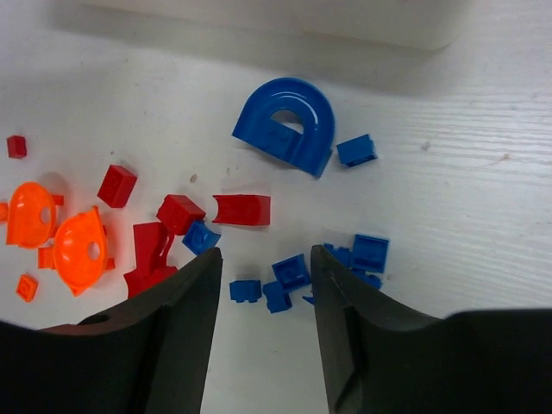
Q: To bring the camera into contact with one of the small orange brick near 28,285 or the blue arch, which needs less travel?
A: The blue arch
Q: A shout from the camera bounces off each object. Which of the small orange brick near 28,285 or the small blue brick near 357,151 sends its echo back slower?
A: The small orange brick
Q: Suppose a sheet of paper hides the photo's right half. Would most of the small orange brick near 28,285 be hidden?
A: No
Q: Would it be wrong to call the blue arch the larger one compared with the small blue brick near 357,151?
A: No
Q: To move the small orange brick near 28,285 farther from the frame's centre, would a right or left pan of the camera help?
A: Right
Q: Would a sleeve tailored to the small blue brick near 357,151 be too loose on the blue arch?
A: No
